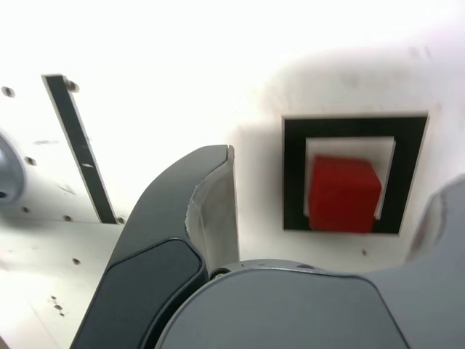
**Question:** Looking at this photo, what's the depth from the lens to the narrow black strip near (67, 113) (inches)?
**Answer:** around 9.5 inches

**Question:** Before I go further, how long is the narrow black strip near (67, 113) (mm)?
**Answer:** around 148 millimeters

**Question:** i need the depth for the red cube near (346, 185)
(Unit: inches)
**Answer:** around 7.3 inches

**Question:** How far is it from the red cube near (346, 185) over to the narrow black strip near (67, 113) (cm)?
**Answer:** around 23.0 centimeters

